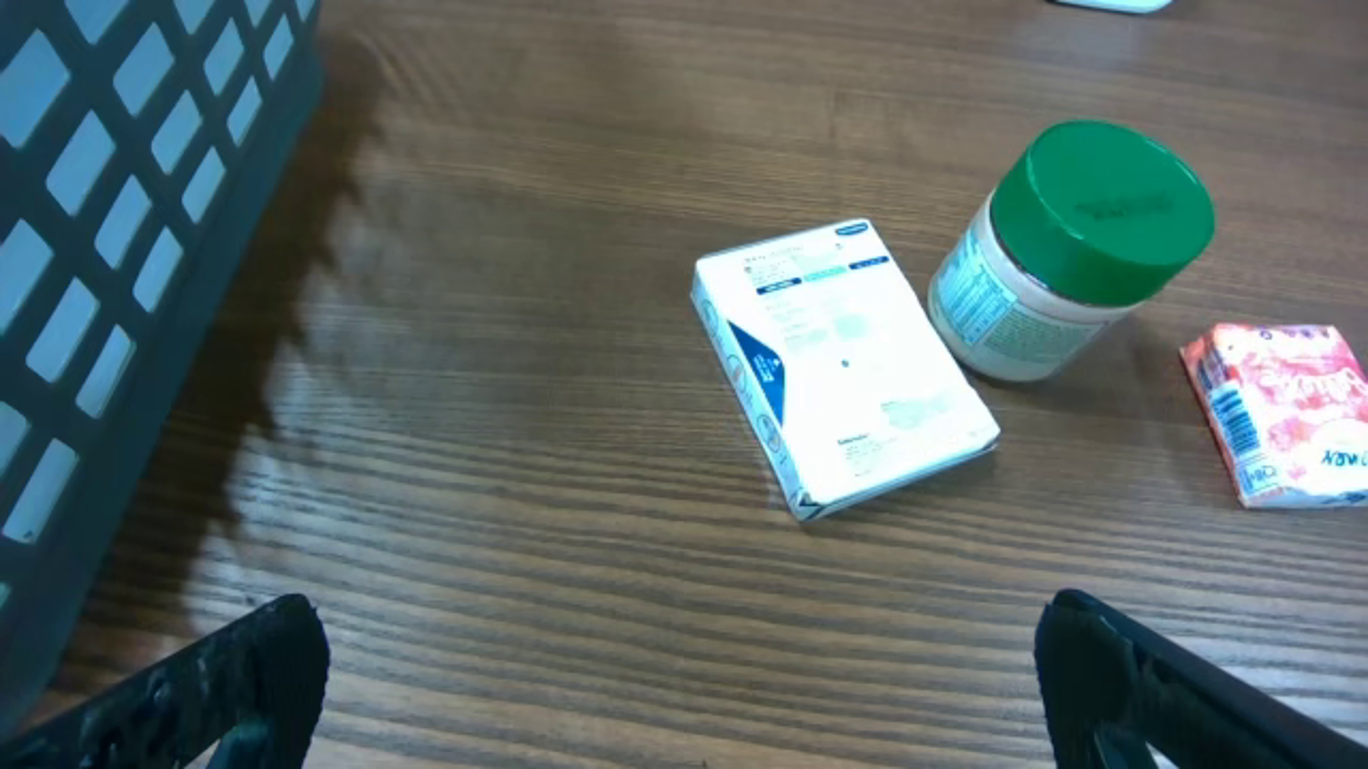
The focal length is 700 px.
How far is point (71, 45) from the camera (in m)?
0.165
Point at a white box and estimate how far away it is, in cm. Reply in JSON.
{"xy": [866, 413], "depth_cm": 25.3}
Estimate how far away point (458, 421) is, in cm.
26.0
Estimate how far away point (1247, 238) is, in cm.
35.2
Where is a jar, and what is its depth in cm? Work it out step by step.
Location: (1095, 223)
Endpoints: (1002, 182), (1121, 317)
Size in pixels = √((1121 - 1002)² + (317 - 182)²) = 180 px
True size ≈ 6.3 cm
Depth = focal length · true size / size in pixels = 700 · 6.3 / 180 = 24.5 cm
